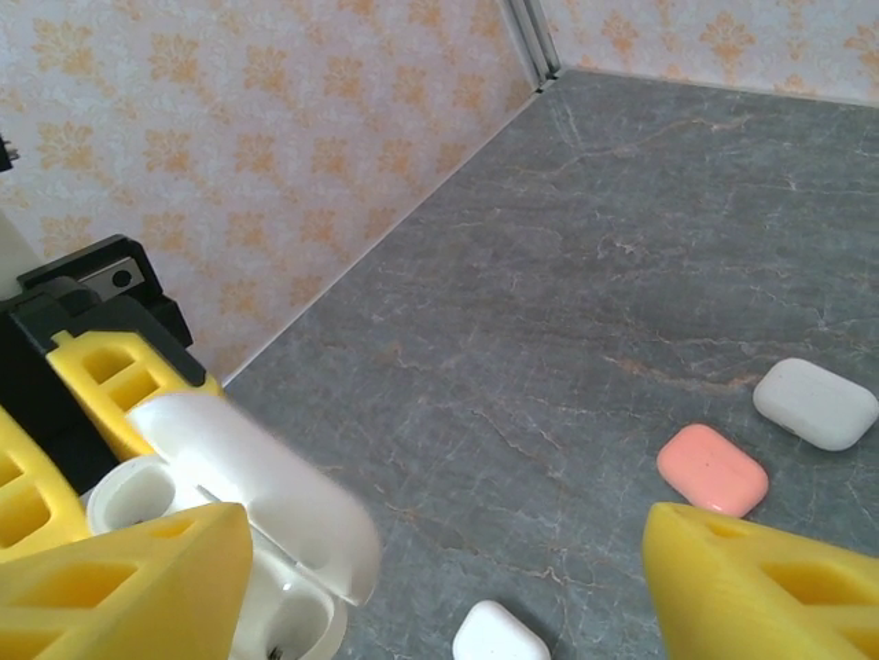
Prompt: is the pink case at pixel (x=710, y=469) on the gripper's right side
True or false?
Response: True

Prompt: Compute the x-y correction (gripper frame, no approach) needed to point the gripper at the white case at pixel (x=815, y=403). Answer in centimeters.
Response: To center the white case at pixel (x=815, y=403) on the tool axis, the gripper moves 22.0 cm right and 10.8 cm down.

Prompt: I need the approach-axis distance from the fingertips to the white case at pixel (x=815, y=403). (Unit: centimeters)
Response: 19.6 cm ahead.

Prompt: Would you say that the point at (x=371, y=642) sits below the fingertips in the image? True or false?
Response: True.

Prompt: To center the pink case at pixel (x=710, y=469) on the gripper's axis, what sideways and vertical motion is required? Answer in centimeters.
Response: In the gripper frame, pointing the fingers straight at the pink case at pixel (x=710, y=469) calls for a shift of 16.1 cm right and 14.7 cm down.

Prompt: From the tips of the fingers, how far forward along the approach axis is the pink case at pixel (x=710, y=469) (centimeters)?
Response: I'd say 18.4 cm.

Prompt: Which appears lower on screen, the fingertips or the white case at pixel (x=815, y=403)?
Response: In the image, the fingertips appear lower than the white case at pixel (x=815, y=403).

